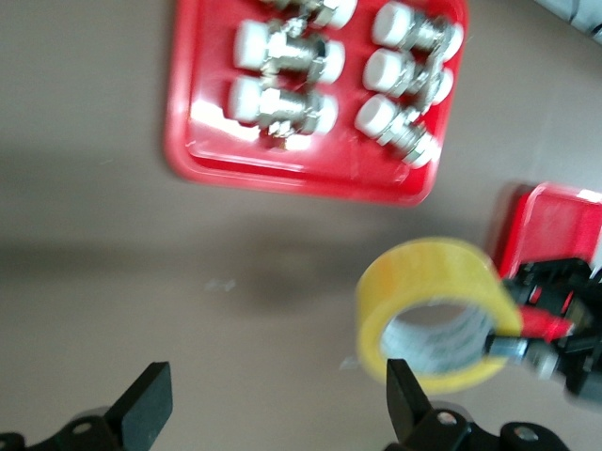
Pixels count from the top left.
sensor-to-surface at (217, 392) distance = 454 mm.
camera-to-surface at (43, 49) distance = 299 mm.
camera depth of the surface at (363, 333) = 299 mm.
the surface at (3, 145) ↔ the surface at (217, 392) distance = 345 mm.
